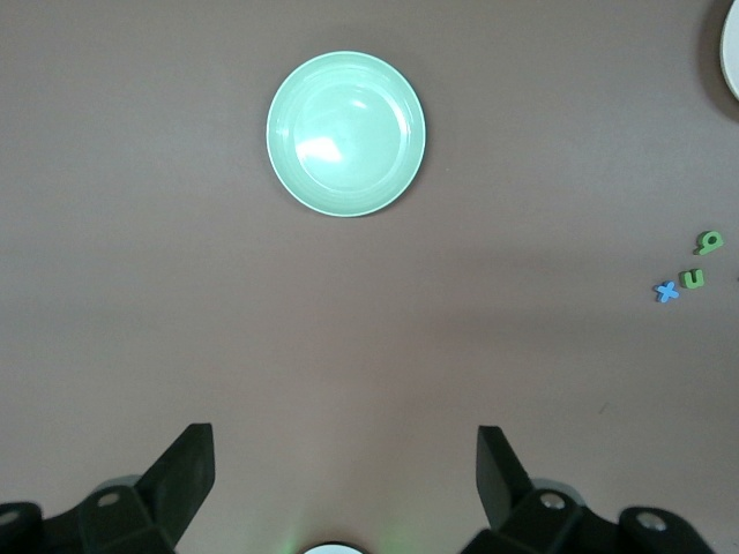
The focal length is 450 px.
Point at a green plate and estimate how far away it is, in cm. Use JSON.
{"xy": [344, 120], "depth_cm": 57.3}
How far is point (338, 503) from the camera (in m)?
0.683
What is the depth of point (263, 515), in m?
0.691
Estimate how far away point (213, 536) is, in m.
0.701
